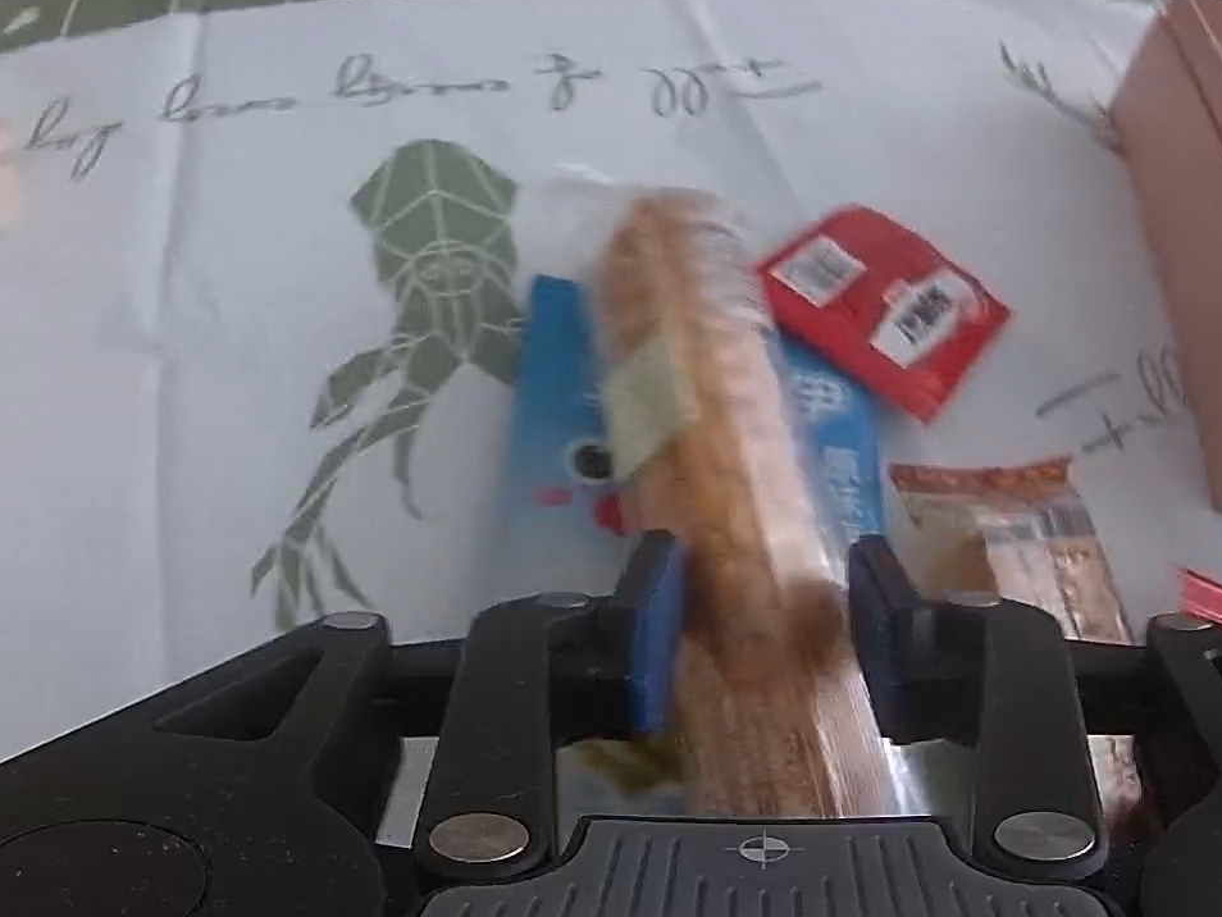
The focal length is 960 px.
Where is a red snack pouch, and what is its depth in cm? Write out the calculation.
Pixel: (860, 288)
Edge pixels: (793, 239), (968, 370)
Size in pixels = sqrt((968 - 793)^2 + (370 - 239)^2) = 219 px
True size: about 6.3 cm
Distance from the camera = focal length * true size / size in pixels = 960 * 6.3 / 219 = 27.6 cm
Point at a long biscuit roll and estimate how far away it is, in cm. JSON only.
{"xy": [774, 705], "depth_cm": 13.7}
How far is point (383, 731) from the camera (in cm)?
8.2
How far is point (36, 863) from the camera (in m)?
0.05
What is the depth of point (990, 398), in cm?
26.5
